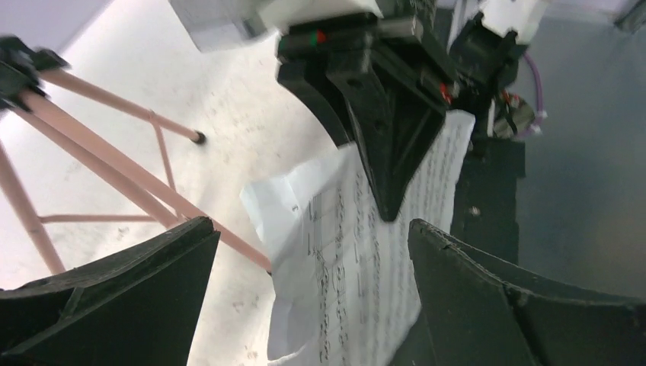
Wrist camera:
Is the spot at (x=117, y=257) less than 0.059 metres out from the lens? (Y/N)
N
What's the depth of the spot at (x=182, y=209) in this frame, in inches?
About 11.8 inches.
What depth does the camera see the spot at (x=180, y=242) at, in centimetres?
Roughly 11.3 centimetres from the viewpoint.
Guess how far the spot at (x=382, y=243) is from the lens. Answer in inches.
Its depth is about 8.7 inches.
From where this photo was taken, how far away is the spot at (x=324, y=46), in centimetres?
Its depth is about 14.9 centimetres.
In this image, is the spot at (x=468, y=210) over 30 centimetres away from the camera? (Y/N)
Y
